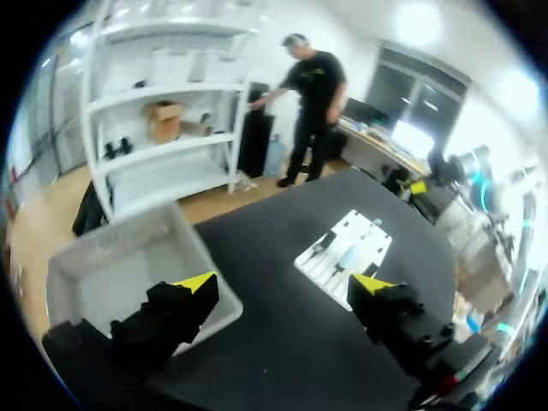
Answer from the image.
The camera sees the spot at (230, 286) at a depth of 276 millimetres.
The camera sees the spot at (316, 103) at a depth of 1210 millimetres.
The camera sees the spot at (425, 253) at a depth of 457 millimetres.
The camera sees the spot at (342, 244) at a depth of 410 millimetres.
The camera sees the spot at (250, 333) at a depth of 221 millimetres.
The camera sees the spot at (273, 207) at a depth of 465 millimetres.
